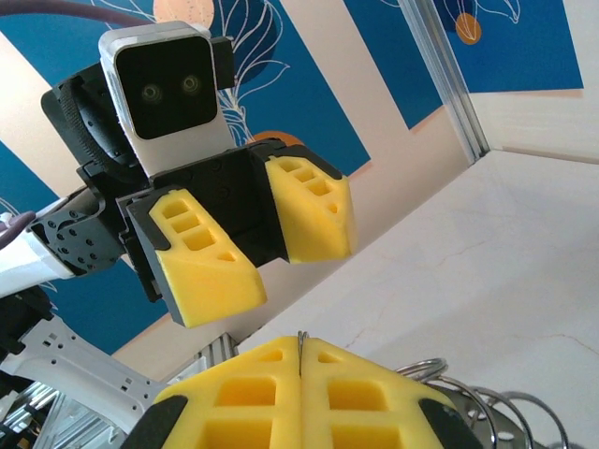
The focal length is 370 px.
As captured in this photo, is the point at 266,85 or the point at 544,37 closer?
the point at 544,37

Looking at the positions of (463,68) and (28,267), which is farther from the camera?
(463,68)

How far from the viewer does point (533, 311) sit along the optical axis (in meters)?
0.468

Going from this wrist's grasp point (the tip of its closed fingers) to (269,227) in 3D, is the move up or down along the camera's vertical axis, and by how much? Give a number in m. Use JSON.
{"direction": "up", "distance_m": 0.032}

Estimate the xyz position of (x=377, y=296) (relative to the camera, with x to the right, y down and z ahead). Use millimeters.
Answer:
(142, 129, 654)

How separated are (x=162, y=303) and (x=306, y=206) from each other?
70.2 centimetres

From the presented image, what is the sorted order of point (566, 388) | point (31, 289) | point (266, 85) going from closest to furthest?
point (566, 388) < point (31, 289) < point (266, 85)

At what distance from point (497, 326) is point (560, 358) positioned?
80 millimetres

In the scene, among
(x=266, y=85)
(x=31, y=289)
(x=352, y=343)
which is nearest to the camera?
(x=31, y=289)

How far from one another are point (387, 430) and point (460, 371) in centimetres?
47.2

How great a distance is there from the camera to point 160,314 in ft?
2.573

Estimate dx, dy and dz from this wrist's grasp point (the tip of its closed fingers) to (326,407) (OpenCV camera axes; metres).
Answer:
(0.003, -0.003, -0.032)

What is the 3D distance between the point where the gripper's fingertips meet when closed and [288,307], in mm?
703

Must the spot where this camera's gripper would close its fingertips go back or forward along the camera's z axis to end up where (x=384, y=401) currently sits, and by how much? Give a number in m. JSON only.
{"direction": "back", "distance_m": 0.028}

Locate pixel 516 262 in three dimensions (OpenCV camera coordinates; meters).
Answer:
(0.325, 0.056, 0.543)

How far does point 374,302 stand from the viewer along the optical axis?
0.645 m

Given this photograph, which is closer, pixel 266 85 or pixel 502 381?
pixel 502 381

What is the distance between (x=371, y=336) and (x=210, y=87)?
0.507 meters

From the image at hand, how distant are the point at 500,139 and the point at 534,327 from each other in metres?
0.490

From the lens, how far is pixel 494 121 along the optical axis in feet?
2.546

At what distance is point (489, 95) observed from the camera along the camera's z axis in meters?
0.744

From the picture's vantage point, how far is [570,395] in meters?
0.377

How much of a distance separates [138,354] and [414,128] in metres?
0.783

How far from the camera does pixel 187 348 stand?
0.824m

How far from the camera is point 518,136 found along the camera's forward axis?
2.441 feet

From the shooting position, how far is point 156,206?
0.155 metres

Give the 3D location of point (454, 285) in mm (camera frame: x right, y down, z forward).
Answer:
(246, 96, 575)
